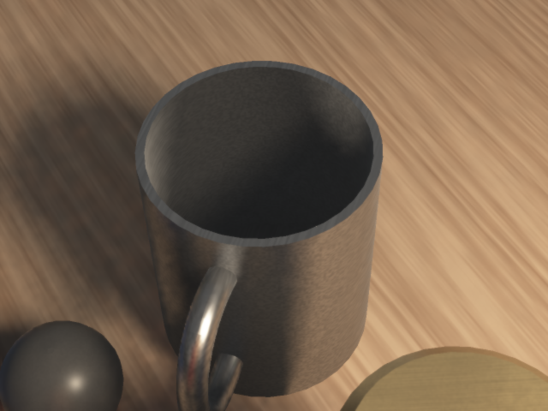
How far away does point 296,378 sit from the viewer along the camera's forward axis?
0.380 metres

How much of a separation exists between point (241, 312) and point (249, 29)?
0.679ft

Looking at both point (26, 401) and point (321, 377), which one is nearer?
point (26, 401)

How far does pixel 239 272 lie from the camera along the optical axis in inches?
12.80

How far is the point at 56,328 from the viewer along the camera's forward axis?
14.16 inches

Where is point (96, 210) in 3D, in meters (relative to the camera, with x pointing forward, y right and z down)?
(0.443, -0.075, 0.002)

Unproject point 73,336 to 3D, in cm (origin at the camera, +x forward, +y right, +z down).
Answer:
(35.7, -6.8, 4.5)

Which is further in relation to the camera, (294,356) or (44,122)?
(44,122)

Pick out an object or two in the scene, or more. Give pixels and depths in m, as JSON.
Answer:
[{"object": "mug", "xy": [259, 185], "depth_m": 0.412}]

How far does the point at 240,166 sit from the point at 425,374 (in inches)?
6.48

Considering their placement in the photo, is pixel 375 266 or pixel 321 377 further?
pixel 375 266

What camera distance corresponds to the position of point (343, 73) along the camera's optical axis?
0.492 metres

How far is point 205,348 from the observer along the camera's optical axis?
1.029 feet

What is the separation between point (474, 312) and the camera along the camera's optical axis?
40.9 cm

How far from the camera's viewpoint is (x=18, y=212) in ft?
1.452

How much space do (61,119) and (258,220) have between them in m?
0.111

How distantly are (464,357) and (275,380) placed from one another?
0.132 m

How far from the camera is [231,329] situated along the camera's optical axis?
353mm
